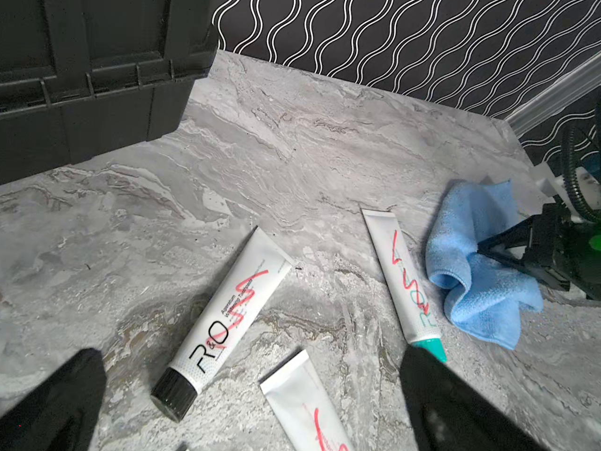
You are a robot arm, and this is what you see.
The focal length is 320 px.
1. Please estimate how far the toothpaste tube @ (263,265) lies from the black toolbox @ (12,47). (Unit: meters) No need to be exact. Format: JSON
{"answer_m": 0.23}
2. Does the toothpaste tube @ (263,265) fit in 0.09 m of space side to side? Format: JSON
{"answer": true}
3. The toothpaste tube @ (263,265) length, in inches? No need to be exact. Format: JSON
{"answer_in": 6}
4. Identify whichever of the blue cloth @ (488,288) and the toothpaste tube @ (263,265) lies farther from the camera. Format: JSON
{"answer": "blue cloth"}
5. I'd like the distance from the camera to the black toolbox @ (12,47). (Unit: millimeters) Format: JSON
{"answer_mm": 161}
